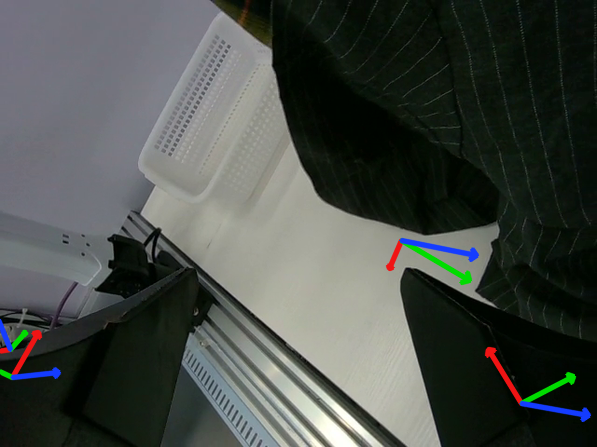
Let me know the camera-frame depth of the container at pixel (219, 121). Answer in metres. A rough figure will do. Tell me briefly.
About 0.75 metres from the camera.

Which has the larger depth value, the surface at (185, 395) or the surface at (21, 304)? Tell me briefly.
The surface at (21, 304).

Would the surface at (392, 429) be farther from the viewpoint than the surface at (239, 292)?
No

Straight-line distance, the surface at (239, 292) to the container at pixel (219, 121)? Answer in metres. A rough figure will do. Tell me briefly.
Close to 0.37 metres.

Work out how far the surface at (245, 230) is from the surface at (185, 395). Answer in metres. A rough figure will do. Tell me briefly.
0.27 metres or so.

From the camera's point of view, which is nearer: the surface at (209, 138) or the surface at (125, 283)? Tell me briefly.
Pretty sure it's the surface at (125, 283).

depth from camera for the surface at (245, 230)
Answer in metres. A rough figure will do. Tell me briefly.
Somewhere near 0.60 metres.

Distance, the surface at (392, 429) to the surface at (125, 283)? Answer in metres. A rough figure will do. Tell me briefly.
roughly 0.41 metres

